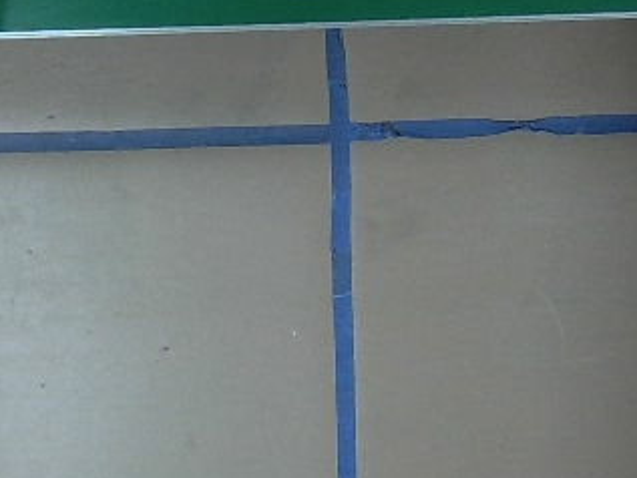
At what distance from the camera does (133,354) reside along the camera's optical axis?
1.613 ft

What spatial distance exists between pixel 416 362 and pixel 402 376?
11mm

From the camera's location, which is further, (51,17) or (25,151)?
(25,151)

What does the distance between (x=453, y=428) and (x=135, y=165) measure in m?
0.22

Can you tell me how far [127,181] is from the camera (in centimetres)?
47.9

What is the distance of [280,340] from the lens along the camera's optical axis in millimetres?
491

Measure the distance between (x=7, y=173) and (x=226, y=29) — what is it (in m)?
0.15

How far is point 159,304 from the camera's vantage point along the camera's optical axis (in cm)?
48.8

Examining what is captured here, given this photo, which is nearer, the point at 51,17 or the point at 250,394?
the point at 51,17

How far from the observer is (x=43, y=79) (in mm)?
471

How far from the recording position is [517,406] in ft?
1.63

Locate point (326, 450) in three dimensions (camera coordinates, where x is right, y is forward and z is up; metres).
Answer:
(0.004, 0.500, -0.113)

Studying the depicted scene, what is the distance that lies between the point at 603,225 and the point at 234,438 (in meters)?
0.23

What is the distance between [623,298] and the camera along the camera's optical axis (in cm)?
49.1

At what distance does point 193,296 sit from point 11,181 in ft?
0.36

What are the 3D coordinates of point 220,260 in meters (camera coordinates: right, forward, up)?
(-0.051, 0.485, -0.011)

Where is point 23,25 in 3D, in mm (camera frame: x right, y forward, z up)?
(-126, 395, 91)

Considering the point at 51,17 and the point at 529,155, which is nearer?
the point at 51,17

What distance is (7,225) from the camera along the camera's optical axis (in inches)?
18.95

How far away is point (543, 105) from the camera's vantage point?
0.48 metres

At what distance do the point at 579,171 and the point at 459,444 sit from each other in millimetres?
159
